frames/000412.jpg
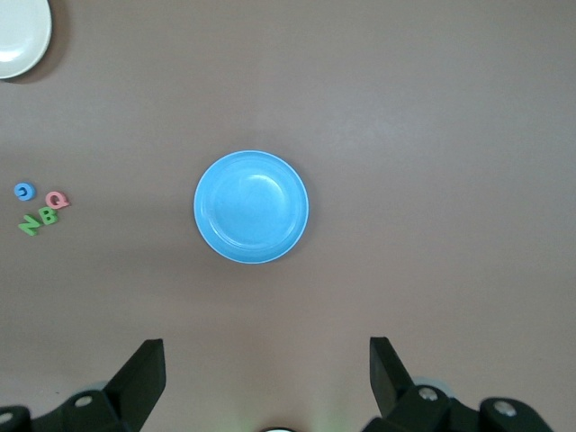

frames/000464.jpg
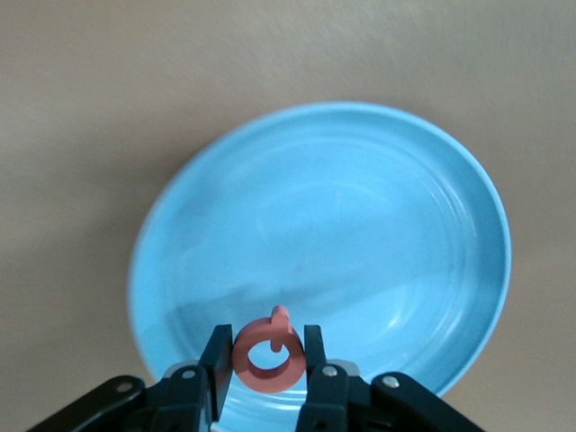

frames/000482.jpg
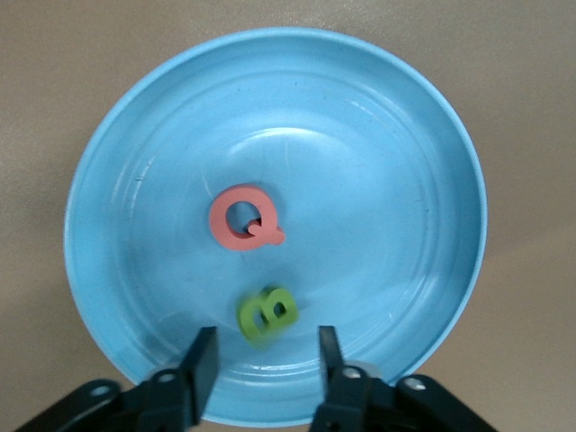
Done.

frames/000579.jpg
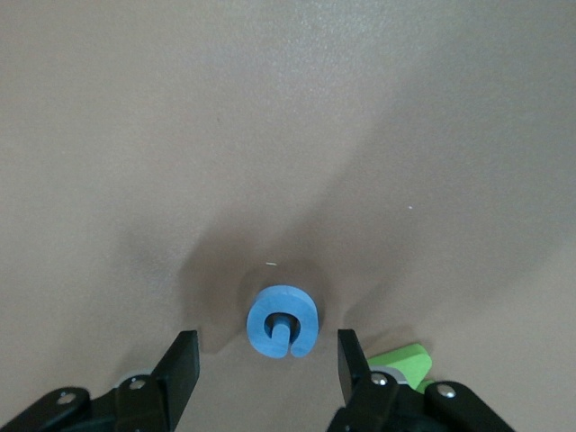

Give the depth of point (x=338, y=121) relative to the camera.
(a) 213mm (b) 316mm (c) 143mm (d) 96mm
c
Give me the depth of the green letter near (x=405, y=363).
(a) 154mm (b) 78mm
a
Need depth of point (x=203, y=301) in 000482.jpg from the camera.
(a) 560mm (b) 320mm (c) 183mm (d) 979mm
c
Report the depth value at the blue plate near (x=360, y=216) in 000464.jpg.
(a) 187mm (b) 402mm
a
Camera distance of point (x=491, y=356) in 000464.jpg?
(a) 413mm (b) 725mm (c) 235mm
c
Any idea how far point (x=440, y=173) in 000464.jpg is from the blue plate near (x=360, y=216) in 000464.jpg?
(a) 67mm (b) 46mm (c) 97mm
b
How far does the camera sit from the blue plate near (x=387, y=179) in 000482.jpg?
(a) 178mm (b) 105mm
a
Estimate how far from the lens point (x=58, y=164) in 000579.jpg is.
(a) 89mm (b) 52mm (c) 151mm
c
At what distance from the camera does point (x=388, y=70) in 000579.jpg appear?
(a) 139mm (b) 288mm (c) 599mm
a
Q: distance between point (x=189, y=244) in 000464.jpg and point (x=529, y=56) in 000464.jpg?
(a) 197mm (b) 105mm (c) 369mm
a
